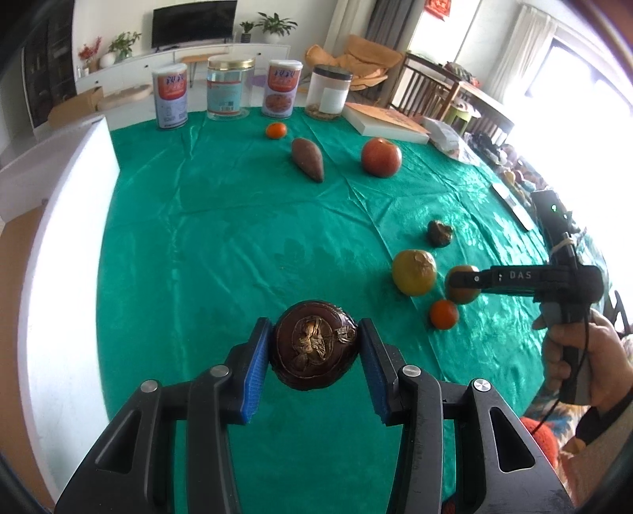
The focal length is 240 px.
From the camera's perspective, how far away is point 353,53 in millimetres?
1683

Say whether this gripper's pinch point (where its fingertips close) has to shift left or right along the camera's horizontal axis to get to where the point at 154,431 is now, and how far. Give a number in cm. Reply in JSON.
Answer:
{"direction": "left", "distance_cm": 4.6}

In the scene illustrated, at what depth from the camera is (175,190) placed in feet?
0.88

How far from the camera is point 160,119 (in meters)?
0.32

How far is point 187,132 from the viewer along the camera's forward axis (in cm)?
34.7

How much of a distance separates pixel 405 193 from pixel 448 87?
2.09 metres

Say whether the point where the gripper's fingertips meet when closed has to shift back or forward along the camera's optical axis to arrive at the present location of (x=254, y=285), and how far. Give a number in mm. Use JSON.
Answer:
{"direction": "forward", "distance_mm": 96}

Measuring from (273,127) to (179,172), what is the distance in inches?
6.82

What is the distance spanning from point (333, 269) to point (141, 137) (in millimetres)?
415

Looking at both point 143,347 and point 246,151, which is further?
point 246,151

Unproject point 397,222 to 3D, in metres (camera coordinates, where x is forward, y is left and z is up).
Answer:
(0.322, -0.116, 0.055)

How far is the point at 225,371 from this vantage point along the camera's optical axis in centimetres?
7.5

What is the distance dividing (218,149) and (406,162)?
35.1cm

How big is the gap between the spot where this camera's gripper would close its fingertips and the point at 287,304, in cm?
9.6

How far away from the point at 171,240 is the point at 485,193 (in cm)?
64.2

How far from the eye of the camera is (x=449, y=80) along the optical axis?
5.408ft

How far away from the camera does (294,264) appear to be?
0.25 meters

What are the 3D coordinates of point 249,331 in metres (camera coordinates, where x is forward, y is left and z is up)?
(0.201, 0.056, -0.061)

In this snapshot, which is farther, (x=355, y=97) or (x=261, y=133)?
(x=355, y=97)

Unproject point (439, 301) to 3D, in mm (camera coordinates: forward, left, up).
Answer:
(242, -138, -43)

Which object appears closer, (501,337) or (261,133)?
(501,337)

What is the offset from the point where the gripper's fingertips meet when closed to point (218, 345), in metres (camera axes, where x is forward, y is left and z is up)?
(0.057, 0.081, -0.036)

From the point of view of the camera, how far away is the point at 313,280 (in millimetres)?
244

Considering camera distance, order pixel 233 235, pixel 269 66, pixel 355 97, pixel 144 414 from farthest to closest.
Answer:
pixel 355 97 > pixel 269 66 > pixel 233 235 > pixel 144 414

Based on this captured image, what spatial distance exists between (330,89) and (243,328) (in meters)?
0.46

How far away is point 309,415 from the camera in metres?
0.17

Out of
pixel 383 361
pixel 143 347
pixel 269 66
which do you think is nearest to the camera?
pixel 383 361
